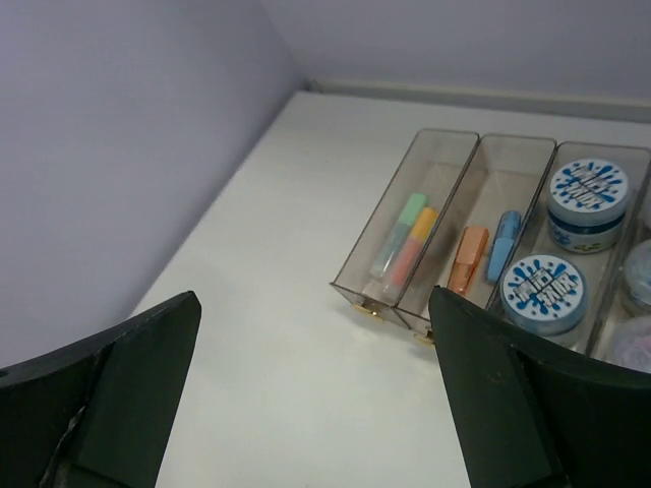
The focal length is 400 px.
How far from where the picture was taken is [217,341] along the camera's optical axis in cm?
54.4

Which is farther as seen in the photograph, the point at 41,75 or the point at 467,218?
the point at 41,75

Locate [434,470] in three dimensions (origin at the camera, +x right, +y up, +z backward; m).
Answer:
(0.095, -0.197, -0.351)

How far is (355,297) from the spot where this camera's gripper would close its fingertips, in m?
0.27

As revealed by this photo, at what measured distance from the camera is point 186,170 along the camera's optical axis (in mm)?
694

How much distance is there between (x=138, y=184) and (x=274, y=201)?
22.0 centimetres

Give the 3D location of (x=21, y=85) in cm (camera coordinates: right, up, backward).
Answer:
(-38.3, 20.2, -49.8)

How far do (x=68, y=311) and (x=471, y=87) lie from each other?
2.309 ft

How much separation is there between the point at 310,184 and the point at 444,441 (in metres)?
0.40

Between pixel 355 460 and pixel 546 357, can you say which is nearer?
pixel 546 357

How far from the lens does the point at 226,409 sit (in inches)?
18.94

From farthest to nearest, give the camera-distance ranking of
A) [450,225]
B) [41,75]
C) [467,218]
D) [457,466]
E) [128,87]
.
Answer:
[128,87]
[41,75]
[467,218]
[450,225]
[457,466]

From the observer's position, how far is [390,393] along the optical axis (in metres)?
0.40

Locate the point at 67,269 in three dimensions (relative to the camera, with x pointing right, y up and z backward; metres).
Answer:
(-0.394, -0.035, -0.603)

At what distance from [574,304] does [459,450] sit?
16.1cm

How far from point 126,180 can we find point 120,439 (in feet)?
2.01

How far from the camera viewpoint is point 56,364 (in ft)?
0.27

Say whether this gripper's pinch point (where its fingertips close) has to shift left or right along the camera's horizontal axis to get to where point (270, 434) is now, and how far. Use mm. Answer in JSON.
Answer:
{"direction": "left", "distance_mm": 58}

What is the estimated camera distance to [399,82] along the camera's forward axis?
670mm

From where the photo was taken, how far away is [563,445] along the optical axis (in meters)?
0.07

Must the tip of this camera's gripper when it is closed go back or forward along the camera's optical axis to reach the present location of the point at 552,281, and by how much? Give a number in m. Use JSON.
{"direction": "forward", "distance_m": 0.169}

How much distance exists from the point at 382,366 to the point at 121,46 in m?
0.56

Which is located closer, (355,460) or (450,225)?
(355,460)

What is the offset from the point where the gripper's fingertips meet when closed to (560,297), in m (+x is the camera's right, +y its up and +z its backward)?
(0.186, -0.020, -0.160)

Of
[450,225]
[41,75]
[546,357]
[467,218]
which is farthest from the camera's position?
[41,75]

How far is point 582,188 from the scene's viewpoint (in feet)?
1.14

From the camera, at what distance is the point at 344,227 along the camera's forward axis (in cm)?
54.5
